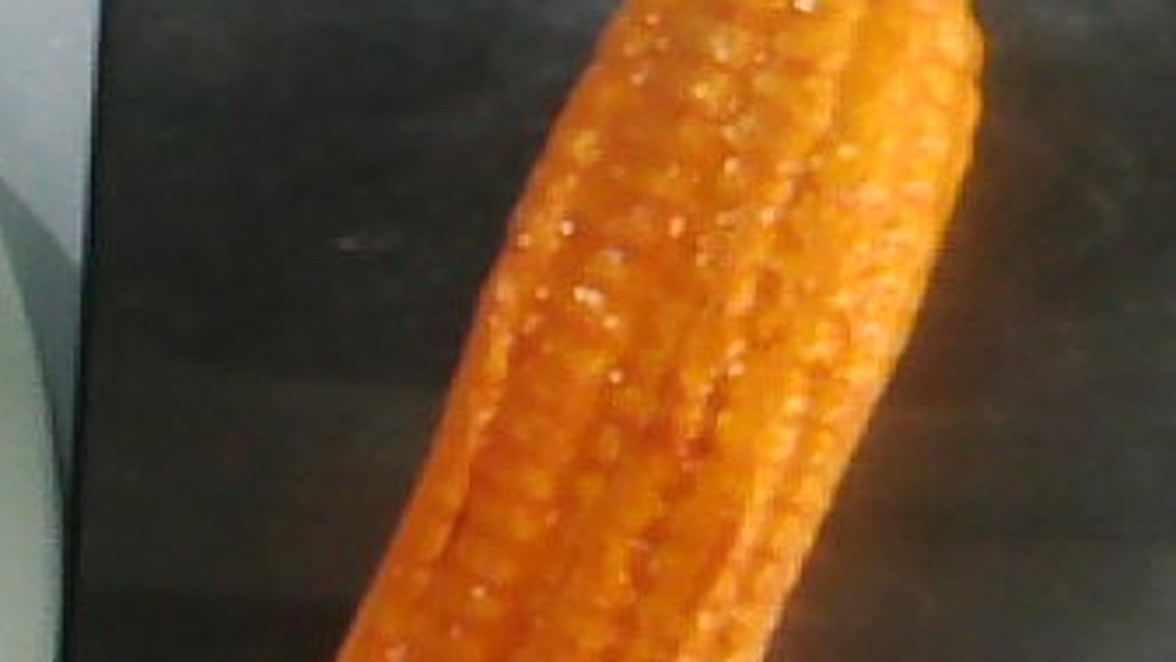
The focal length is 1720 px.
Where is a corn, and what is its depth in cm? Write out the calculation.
Location: (701, 288)
Edge pixels: (445, 411), (804, 559)
Apparent size = √((804 − 445)² + (559 − 411)²) = 388 px
Physical size ≈ 3.7 cm
Distance = focal length × physical size ÷ apparent size = 1720 × 3.7 ÷ 388 = 16.4 cm
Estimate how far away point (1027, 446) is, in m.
0.188
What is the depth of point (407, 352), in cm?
20.3
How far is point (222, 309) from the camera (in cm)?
20.8
